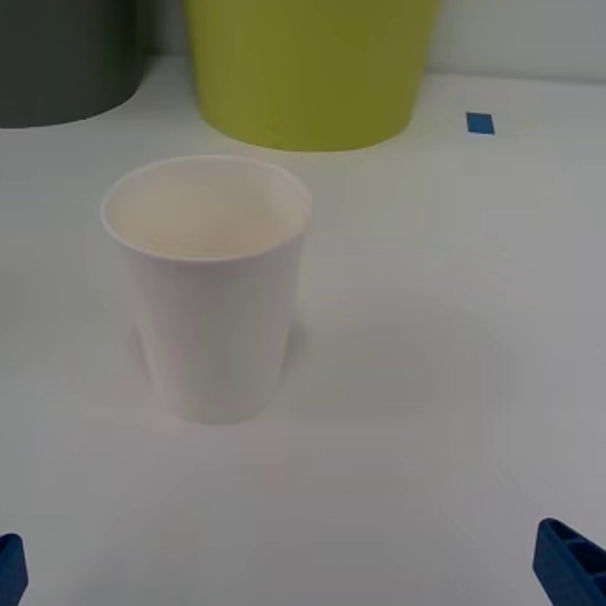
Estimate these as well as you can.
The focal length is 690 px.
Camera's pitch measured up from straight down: 53 deg
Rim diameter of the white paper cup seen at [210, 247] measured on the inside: 6.2 cm
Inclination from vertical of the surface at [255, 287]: 8 deg
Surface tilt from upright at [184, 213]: 20 deg
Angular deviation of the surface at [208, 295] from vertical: 7 deg
